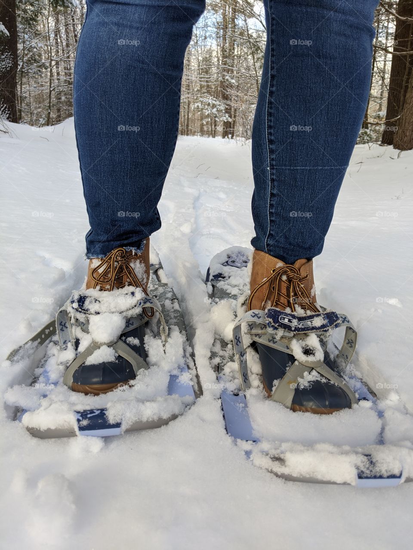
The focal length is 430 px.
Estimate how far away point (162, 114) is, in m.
0.53
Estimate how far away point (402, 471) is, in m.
0.41
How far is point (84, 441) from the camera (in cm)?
44.5
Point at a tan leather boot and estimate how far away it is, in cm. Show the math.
Location: (291, 296)
Opposite edges: (268, 255), (313, 413)
Apparent span = √((313 − 268)² + (413 − 255)²) = 164 px
Actual span ≈ 21.2 cm
Distance = focal length × actual span ÷ apparent span = 430 × 21.2 ÷ 164 = 55.6 cm
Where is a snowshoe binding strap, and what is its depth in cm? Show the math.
Location: (286, 341)
Opposite edges: (232, 337), (353, 352)
Apparent span = √((353 − 232)² + (352 − 337)²) = 122 px
Actual span ≈ 14.8 cm
Distance = focal length × actual span ÷ apparent span = 430 × 14.8 ÷ 122 = 52.2 cm
